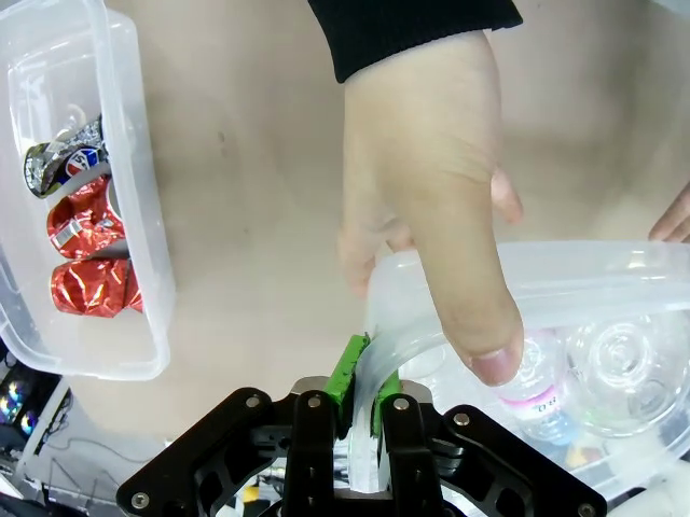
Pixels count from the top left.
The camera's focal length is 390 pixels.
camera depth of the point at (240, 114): 12.1 in.
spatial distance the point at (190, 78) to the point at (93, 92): 4.0 in.
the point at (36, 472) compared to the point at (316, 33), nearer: The point at (316, 33).
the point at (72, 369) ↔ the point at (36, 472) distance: 127.1 in.
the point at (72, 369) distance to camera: 12.3 in.
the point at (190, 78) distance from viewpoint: 11.3 in.
